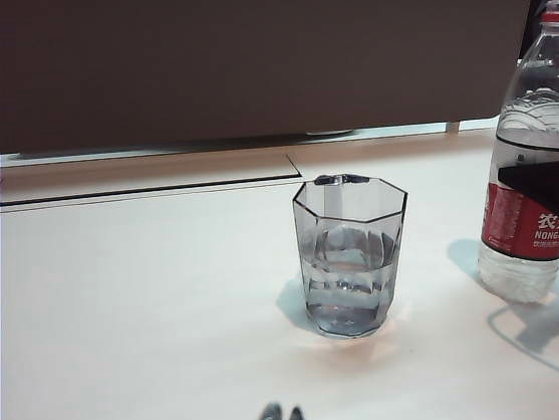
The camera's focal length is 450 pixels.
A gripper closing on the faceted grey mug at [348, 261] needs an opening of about 3 inches.
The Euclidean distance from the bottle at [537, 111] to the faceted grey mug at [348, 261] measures 7 inches.
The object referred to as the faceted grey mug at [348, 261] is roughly 5 inches long.
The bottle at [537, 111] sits 12 inches from the camera.
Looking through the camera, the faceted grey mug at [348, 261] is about 12 inches away.
